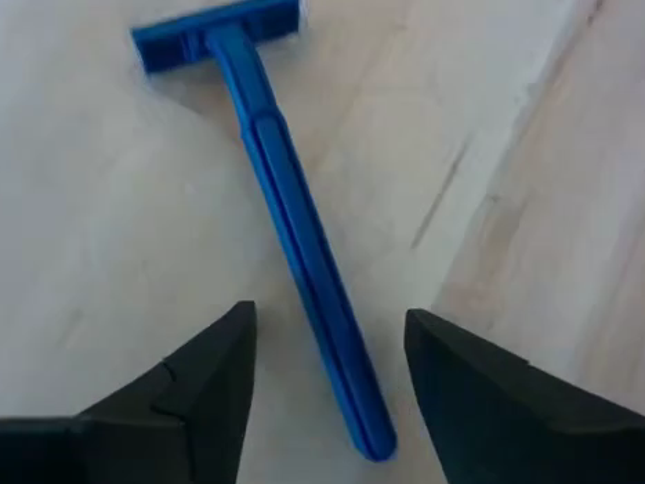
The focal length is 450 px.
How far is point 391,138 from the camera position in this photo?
0.11m

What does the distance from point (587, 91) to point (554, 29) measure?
0.02 meters

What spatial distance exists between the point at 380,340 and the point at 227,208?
4.9 centimetres

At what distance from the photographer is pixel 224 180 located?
0.10 metres

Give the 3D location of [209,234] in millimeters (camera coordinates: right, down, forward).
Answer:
(-26, -2, 101)

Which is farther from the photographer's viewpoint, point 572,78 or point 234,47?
point 572,78

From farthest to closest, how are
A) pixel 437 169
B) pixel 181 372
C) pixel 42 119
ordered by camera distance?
pixel 437 169
pixel 42 119
pixel 181 372

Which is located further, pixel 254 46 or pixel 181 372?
pixel 254 46

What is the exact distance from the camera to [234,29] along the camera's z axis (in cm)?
9.9

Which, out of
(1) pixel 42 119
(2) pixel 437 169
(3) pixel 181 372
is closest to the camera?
(3) pixel 181 372

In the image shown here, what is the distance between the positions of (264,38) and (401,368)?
8.7 centimetres

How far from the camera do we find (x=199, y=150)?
4.00 inches

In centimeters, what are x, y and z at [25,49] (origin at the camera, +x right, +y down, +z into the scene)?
(-6.4, -4.2, 9.2)

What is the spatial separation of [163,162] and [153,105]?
0.01 meters

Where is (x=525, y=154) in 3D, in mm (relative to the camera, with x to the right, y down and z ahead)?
(54, -24, 124)

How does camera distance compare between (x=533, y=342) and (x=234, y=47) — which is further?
(x=533, y=342)

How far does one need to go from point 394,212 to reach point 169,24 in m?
0.07

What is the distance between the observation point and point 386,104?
114 mm

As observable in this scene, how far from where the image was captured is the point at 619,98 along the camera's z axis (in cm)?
13.3

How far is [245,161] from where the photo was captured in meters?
0.10

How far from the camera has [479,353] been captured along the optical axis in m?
0.08

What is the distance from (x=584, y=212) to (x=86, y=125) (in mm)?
130

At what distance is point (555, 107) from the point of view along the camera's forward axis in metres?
0.13
